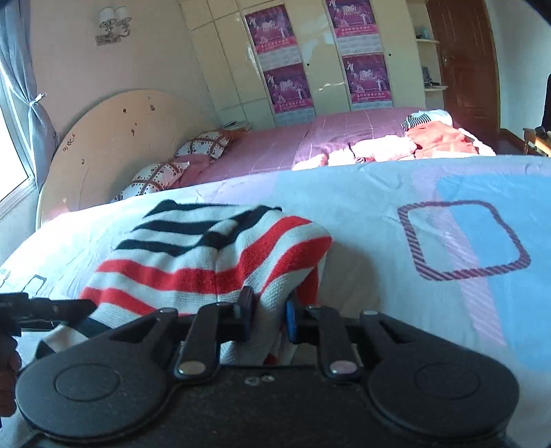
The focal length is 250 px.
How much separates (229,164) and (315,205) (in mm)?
1232

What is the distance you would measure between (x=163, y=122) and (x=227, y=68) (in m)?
0.984

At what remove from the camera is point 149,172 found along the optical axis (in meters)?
1.228

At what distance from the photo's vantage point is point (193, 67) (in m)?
2.047

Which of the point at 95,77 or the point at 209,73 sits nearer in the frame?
the point at 95,77

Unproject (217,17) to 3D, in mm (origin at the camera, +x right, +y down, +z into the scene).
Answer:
(-499, -2110, 1789)

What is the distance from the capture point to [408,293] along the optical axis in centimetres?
15.5

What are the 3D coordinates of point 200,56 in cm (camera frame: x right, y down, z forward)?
(-69.2, -180.4, 208.2)

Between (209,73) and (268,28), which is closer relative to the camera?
(268,28)

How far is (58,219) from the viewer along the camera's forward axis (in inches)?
26.25

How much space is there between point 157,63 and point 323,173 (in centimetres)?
212.5

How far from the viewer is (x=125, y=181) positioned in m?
1.407

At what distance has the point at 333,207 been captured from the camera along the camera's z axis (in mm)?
261

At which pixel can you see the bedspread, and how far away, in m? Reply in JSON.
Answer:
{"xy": [448, 310], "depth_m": 0.132}

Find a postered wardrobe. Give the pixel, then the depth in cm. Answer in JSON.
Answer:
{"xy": [310, 69], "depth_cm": 199.9}

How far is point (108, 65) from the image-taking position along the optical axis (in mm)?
1229

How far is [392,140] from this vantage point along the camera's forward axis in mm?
949

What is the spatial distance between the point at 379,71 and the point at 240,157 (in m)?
1.609

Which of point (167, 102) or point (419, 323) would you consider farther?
point (167, 102)
